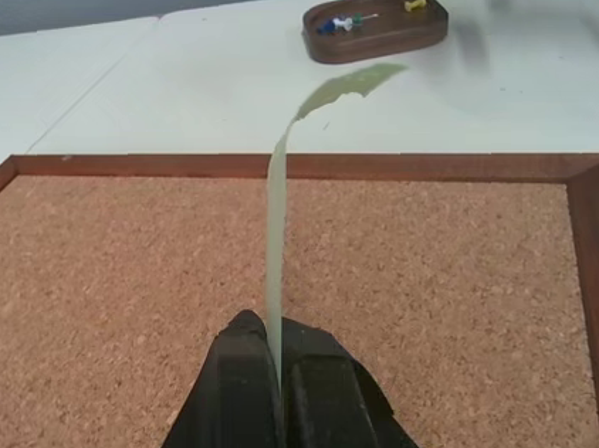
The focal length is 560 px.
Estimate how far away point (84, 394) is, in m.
0.176
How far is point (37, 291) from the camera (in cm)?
22.2
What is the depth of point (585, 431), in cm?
13.5
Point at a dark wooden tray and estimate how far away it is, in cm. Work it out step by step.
Pixel: (399, 30)
Edges: (304, 38), (446, 11)
Span in the image = √((446 − 304)² + (38 − 11)²) = 145 px
Real span ≈ 9.0 cm
Depth = focal length × real span / span in the image = 560 × 9.0 / 145 = 34.8 cm
